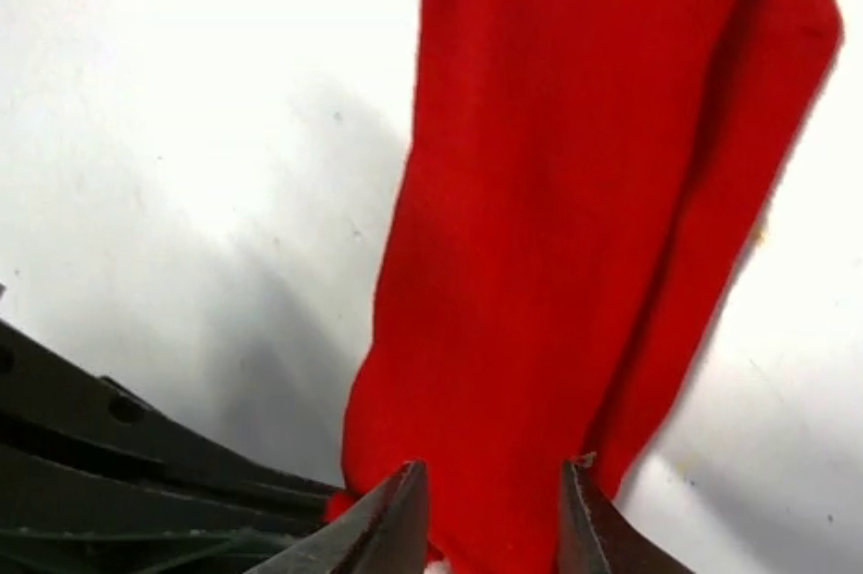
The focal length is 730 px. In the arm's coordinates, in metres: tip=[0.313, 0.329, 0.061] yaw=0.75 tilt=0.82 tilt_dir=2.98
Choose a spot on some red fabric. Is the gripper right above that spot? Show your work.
Red fabric: at (610, 99)
Spot straight below the gripper: (562, 443)
Offset right in the image: about 0.009 m
Offset up in the image: about 0.077 m
Image right, in the arm's axes = (cos(yaw), sin(yaw)) = (cos(0.75), sin(0.75)) = (0.732, 0.682)
Image up, in the arm's axes = (-sin(yaw), cos(yaw)) = (-0.682, 0.732)
Move = offset right * image right + offset up * image up = 0.009 * (0.732, 0.682) + 0.077 * (-0.682, 0.732) = (-0.046, 0.063) m
Goal = tip + move = (0.313, 0.329) + (-0.046, 0.063) = (0.267, 0.392) m
Length of the move = sqrt((-0.046)^2 + 0.063^2) = 0.078 m
Lined up (within 0.02 m)? 0.078 >= 0.02, so no
